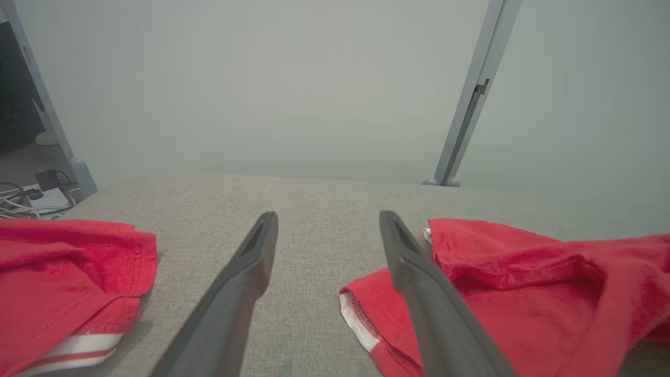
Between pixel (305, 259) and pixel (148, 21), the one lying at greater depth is pixel (148, 21).
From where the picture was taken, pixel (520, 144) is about 68 cm away.
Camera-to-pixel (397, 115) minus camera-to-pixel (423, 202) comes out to 27 cm.
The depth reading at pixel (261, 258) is 8 cm.
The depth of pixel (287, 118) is 62 cm.
